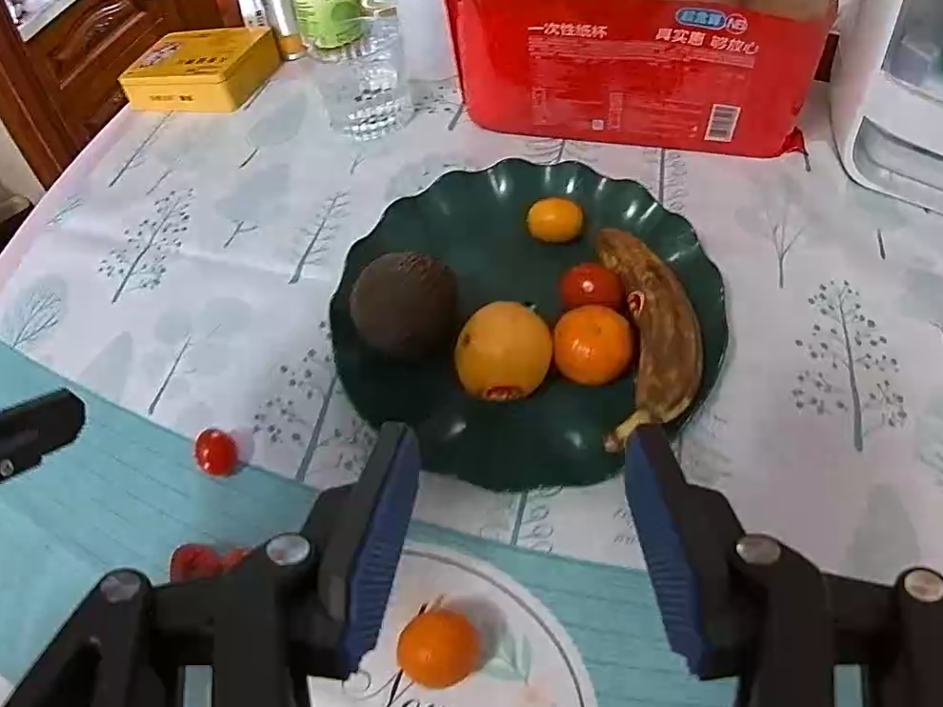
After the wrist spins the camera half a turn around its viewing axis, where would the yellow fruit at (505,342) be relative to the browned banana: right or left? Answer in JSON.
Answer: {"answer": "right"}
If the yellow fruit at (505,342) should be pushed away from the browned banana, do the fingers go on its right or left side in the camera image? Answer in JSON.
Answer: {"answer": "right"}
